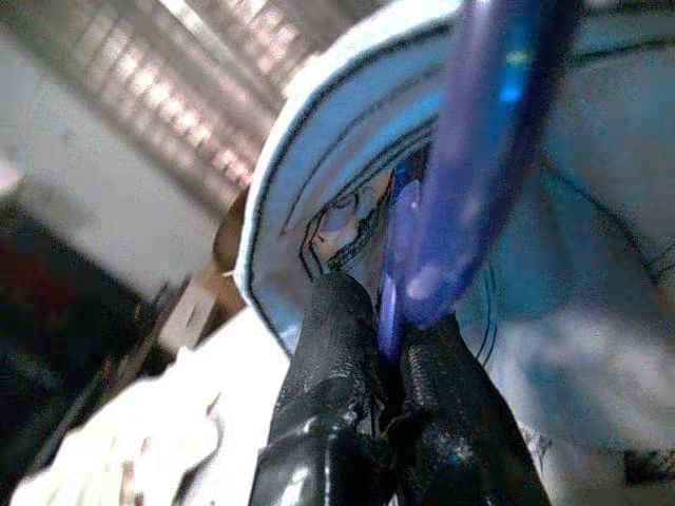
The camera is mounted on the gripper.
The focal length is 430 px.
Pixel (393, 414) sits 6.3 cm from the camera.
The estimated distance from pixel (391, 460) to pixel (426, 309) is 2.3 cm.
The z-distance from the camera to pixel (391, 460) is 6.0 cm.
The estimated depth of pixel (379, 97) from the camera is 7.9 cm.
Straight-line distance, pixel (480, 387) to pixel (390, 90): 5.2 cm.
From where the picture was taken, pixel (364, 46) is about 6.9 cm away.
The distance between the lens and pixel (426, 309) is 6.9 cm.
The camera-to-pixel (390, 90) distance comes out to 7.5 cm.
